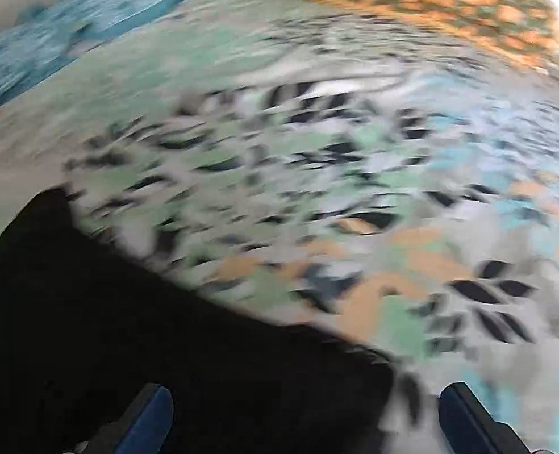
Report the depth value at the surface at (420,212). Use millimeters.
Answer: About 283 millimeters
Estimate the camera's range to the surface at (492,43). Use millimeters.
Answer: About 688 millimeters
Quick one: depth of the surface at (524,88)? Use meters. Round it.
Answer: About 0.54 meters
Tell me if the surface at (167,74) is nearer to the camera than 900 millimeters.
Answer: Yes
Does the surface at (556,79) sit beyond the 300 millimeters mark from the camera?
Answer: Yes
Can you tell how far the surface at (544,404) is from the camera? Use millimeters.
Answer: About 157 millimeters
